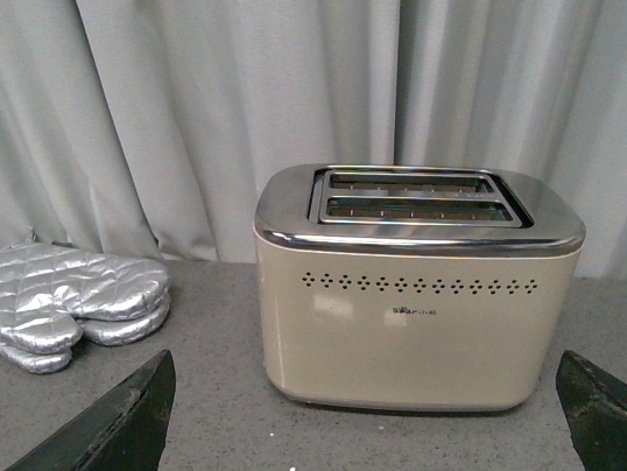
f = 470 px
estimated depth of the point at column 65, row 187: 609 mm
the toaster at column 417, row 289 depth: 334 mm
the point at column 300, row 22 depth from viewpoint: 485 mm
the point at column 72, row 83 range from camera: 526 mm
